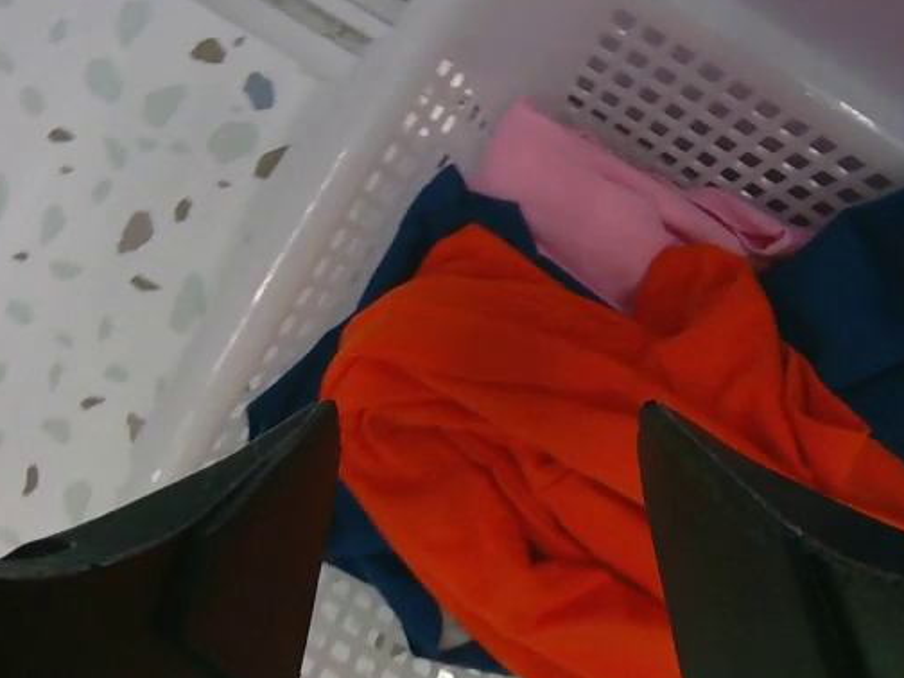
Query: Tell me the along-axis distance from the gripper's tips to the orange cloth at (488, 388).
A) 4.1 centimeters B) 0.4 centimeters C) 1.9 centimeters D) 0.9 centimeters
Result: A
